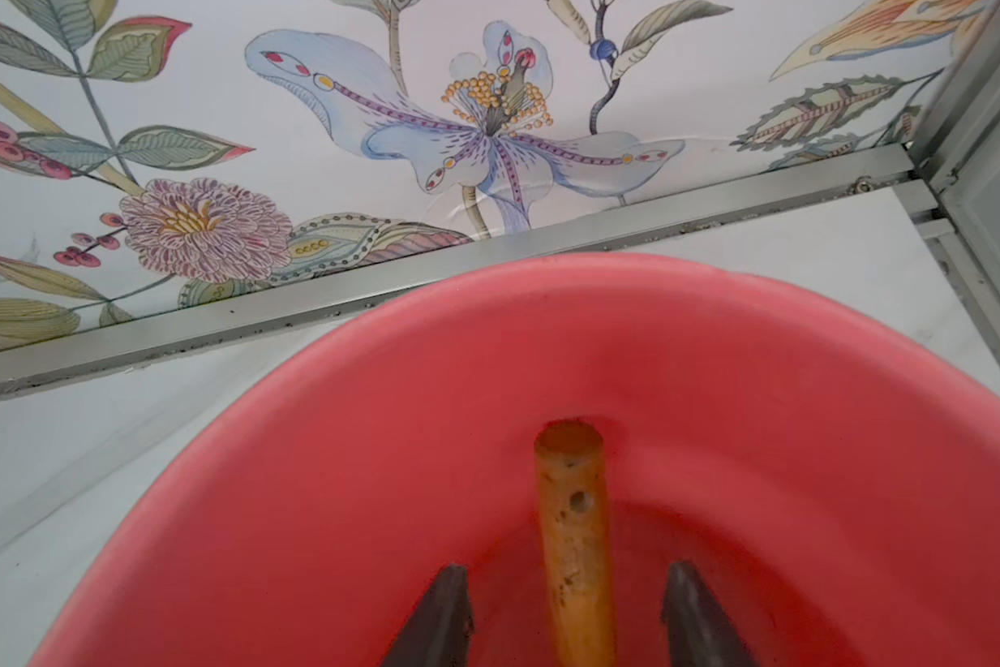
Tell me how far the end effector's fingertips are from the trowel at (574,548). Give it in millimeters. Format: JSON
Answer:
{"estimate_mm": 74}
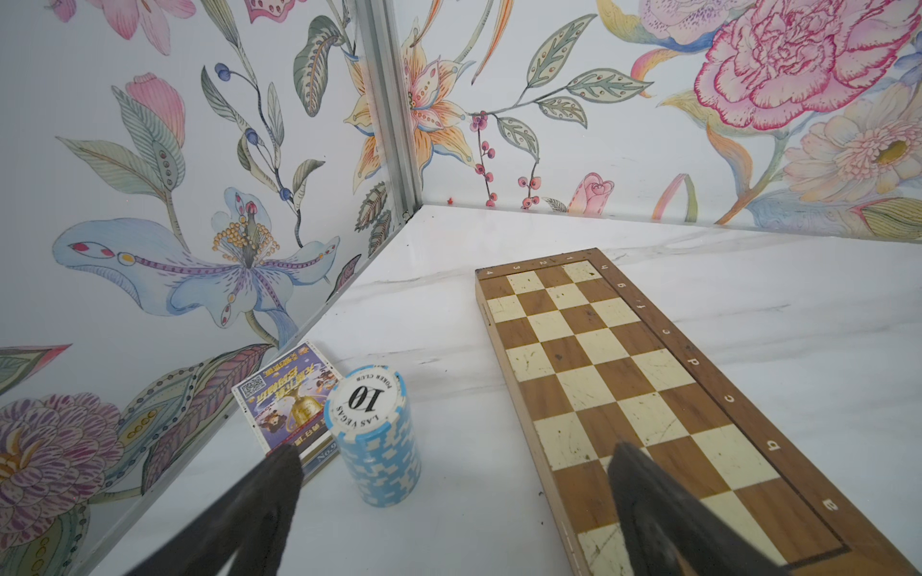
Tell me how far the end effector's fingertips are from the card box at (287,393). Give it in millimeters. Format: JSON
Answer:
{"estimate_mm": 171}
